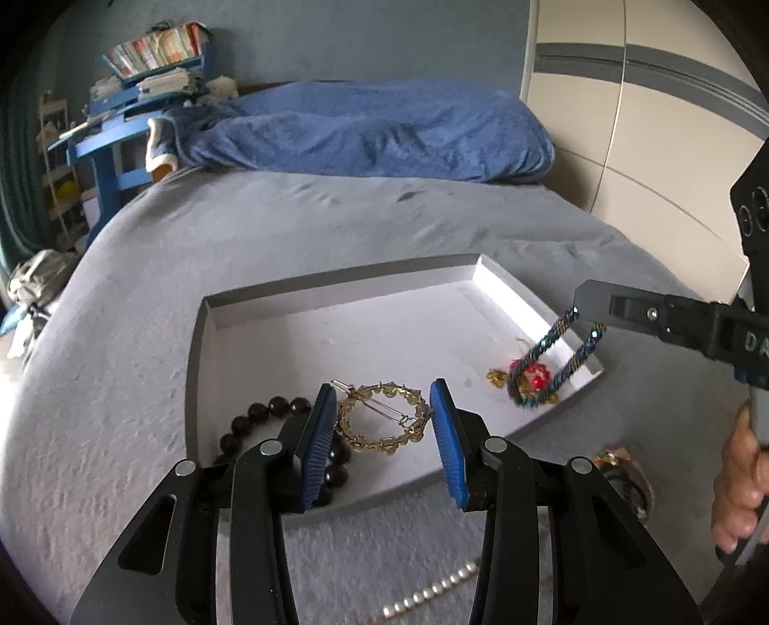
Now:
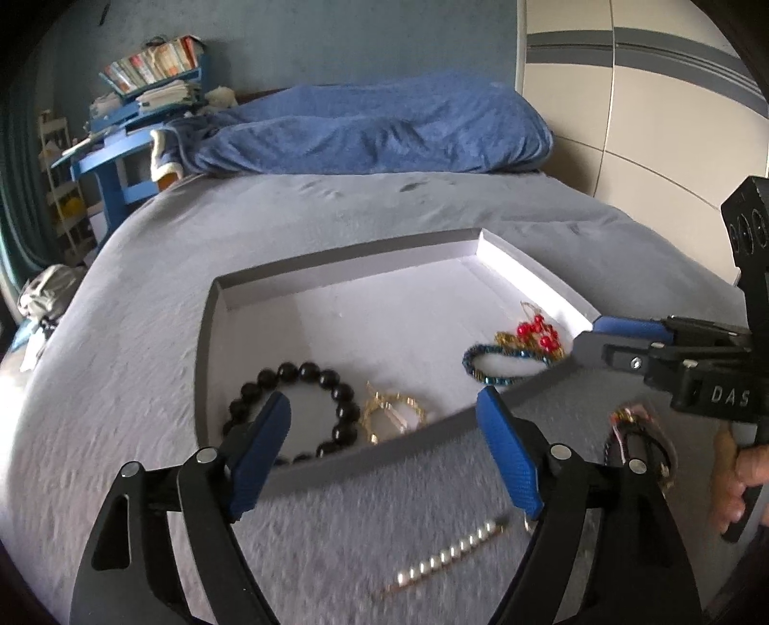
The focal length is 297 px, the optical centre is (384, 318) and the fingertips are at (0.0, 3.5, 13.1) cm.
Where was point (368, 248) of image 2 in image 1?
[363, 272]
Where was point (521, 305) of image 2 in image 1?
[516, 340]
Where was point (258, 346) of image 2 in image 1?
[249, 373]
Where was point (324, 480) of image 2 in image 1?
[314, 519]
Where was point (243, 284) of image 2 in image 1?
[233, 304]
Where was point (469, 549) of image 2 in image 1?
[450, 586]
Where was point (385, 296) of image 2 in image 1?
[378, 323]
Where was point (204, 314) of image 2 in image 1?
[194, 332]
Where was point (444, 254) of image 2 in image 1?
[440, 278]
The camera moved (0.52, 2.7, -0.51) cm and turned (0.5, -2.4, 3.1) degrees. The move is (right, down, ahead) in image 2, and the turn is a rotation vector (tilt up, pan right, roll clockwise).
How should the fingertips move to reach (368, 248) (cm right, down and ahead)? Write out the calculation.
Same point in image 1: (363, 272)
Lens distortion: small
With the camera's turn undone = (363, 272) rotated by (-0.5, 2.4, -3.1) degrees = (373, 276)
Disparity in y = 276 - 248 = 28 px
Pixels from centre = 276 - 318 = -42 px
Depth = (focal length × move down - pixels from centre × move ahead) / disparity = (297 × 2.7 - (-42) × (-0.51)) / 28 = (801.9 - 21.42) / 28 = 780.48 / 28 = 27.9 cm
Right of the camera = (x - centre x) × depth / focal length = (368 - 384) × 27.9 / 297 = -1.5 cm
Down from the camera = (y - centre y) × depth / focal length = (248 - 318) × 27.9 / 297 = -6.6 cm
From the fingertips = (right, down, depth) - fingertips = (-1.5, -6.6, 27.9) - (0.0, 3.5, 13.1) = (-1.5, -10.1, 14.8) cm
Between the fingers? no
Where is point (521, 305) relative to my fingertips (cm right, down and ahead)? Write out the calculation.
Same point in image 1: (516, 340)
Lens distortion: too large to triangulate
Estimated depth ≈ 26.3 cm
Right of the camera ≈ 13.1 cm
Down from the camera ≈ -1.3 cm
From the fingertips = (right, down, depth) - fingertips = (13.1, -1.3, 26.3) - (0.0, 3.5, 13.1) = (13.1, -4.8, 13.2) cm
Between the fingers? no
